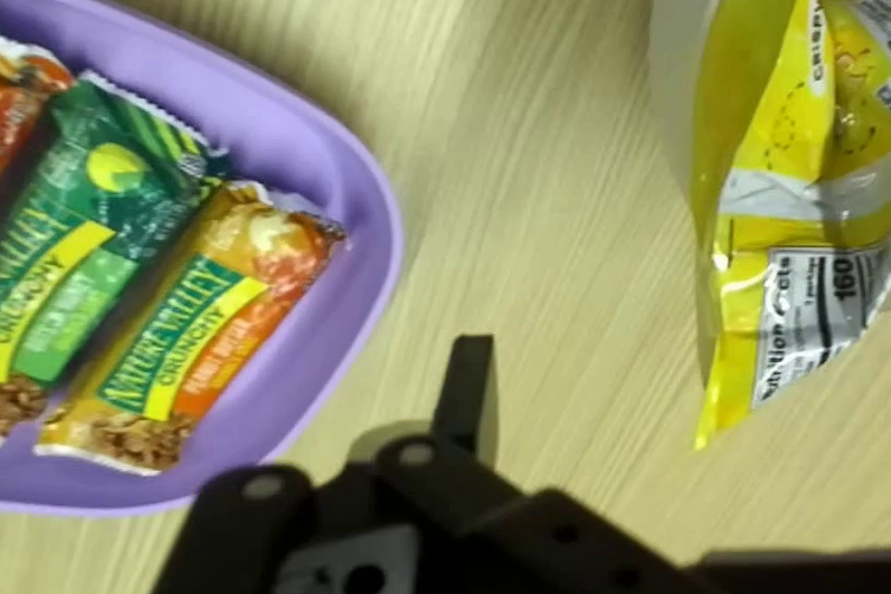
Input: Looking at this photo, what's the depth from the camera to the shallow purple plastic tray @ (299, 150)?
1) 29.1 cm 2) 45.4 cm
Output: 1
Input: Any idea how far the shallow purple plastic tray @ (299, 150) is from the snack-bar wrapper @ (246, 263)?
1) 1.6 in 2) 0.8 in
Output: 1
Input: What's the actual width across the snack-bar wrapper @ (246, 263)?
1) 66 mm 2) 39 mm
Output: 2
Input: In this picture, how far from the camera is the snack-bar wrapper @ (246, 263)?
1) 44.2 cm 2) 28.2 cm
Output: 2
